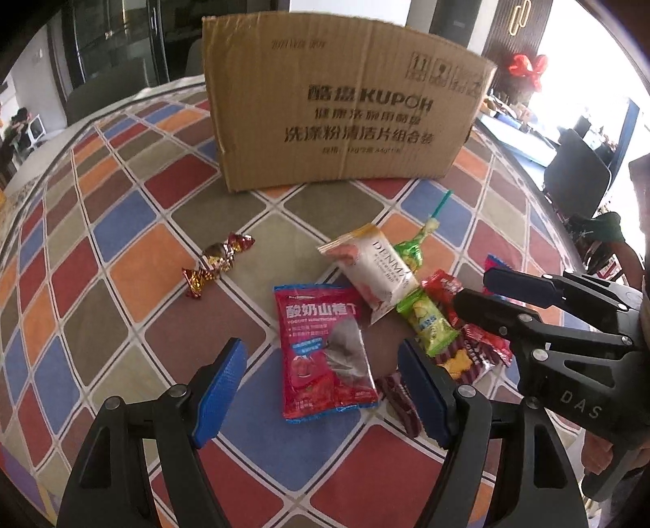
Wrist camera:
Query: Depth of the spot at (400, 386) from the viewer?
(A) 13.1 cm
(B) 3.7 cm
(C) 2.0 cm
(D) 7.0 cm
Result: A
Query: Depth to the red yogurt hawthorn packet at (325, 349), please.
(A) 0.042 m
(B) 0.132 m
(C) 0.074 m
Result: B
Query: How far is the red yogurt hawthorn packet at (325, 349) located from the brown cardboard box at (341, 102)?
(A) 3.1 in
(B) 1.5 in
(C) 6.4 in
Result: C
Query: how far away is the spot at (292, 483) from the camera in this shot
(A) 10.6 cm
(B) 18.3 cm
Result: A
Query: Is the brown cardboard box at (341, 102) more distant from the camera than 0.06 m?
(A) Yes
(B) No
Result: A
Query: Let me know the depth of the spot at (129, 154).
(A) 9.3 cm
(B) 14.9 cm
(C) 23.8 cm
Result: C
